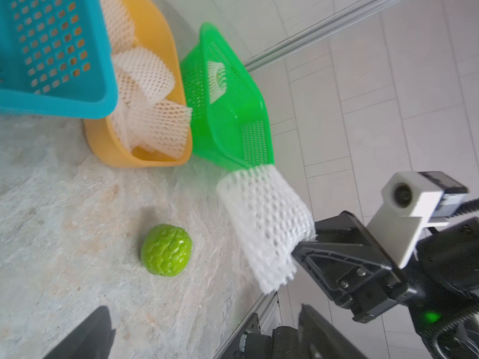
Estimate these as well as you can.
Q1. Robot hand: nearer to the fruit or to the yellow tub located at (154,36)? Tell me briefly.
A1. The fruit.

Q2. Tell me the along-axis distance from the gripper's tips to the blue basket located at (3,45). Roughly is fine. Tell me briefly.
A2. 20cm or so.

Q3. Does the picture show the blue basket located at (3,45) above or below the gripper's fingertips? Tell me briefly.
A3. In the picture, the blue basket located at (3,45) is above the gripper's fingertips.

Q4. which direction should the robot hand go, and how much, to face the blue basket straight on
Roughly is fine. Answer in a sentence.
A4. Go 20cm left and 10cm up.

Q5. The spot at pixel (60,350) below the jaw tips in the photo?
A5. Yes.

